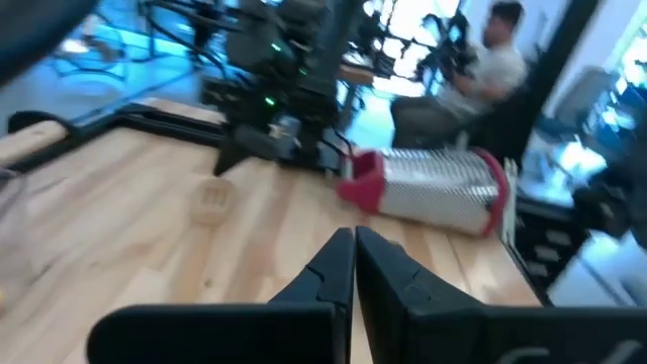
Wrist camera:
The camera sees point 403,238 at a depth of fifty centimetres.
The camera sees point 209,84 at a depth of forty-one centimetres.
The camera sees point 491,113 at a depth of fifty-six centimetres.
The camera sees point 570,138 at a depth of three hundred forty-six centimetres.
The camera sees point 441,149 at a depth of fifty-eight centimetres.
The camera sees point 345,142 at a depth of sixty-six centimetres.
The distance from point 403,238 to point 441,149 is nineteen centimetres.
